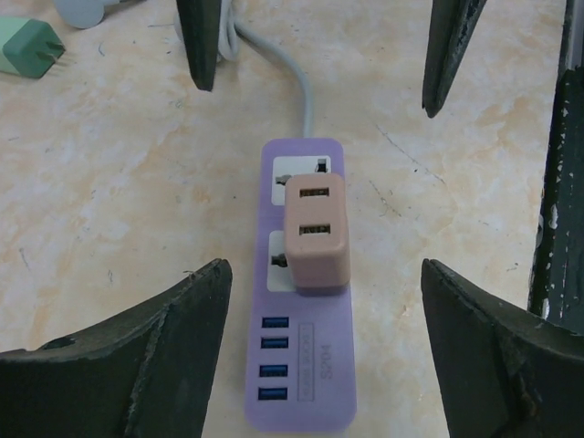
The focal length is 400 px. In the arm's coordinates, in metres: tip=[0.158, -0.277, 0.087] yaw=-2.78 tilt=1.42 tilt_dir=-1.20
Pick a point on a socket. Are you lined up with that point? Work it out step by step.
Socket: pixel (300, 371)
Going straight down, the gripper lands at: (329, 308)
Error right in the image ≈ -0.013 m
Error up in the image ≈ -0.028 m
Image right, in the arm's axes = (cos(yaw), sin(yaw)) = (cos(-2.78), sin(-2.78)) = (-0.935, -0.354)
Image up, in the arm's axes = (-sin(yaw), cos(yaw)) = (0.354, -0.935)
Move = error right × image right + error up × image up = -0.013 × (-0.935, -0.354) + (-0.028) × (0.354, -0.935) = (0.002, 0.031) m
New position = tip + move = (0.158, -0.277) + (0.002, 0.031) = (0.160, -0.246) m
Distance to move = √(0.002² + 0.031²) = 0.031 m
Lined up (within 0.02 m)? 0.031 ≥ 0.02, so no
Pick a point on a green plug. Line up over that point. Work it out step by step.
Green plug: pixel (18, 47)
Going straight down, the gripper lands at: (329, 308)
Error right in the image ≈ -0.232 m
Error up in the image ≈ 0.201 m
Image right, in the arm's axes = (cos(yaw), sin(yaw)) = (cos(-2.78), sin(-2.78)) = (-0.935, -0.354)
Image up, in the arm's axes = (-sin(yaw), cos(yaw)) = (0.354, -0.935)
Move = error right × image right + error up × image up = -0.232 × (-0.935, -0.354) + 0.201 × (0.354, -0.935) = (0.288, -0.106) m
New position = tip + move = (0.158, -0.277) + (0.288, -0.106) = (0.446, -0.383) m
Distance to move = √(0.288² + (-0.106)²) = 0.307 m
Lined up already (within 0.02 m)? 0.307 ≥ 0.02, so no
